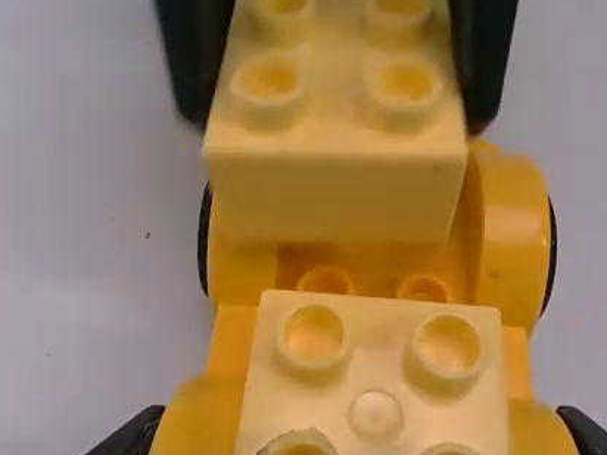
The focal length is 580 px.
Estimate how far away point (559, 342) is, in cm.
11.6
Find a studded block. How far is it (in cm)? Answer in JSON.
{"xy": [376, 421], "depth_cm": 6.6}
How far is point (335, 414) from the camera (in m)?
0.066
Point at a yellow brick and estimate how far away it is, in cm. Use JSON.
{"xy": [376, 382], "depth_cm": 6.8}
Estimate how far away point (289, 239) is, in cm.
8.5
